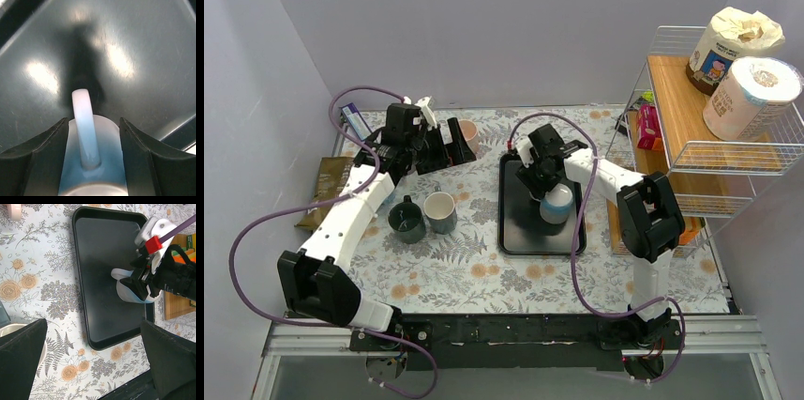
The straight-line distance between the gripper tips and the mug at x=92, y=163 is 4.4 centimeters.
